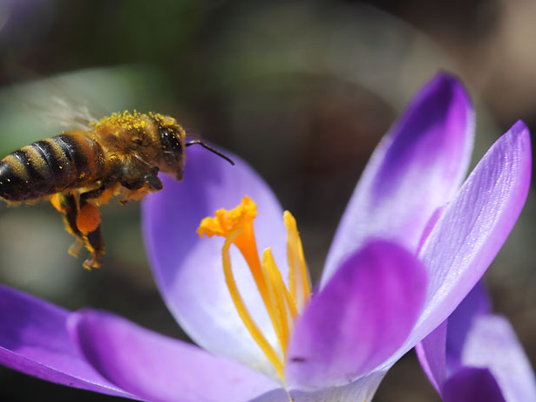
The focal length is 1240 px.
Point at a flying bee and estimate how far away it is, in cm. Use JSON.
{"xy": [94, 171], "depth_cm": 8.1}
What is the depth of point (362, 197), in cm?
9.0
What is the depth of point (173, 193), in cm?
9.5
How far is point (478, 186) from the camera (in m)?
0.071
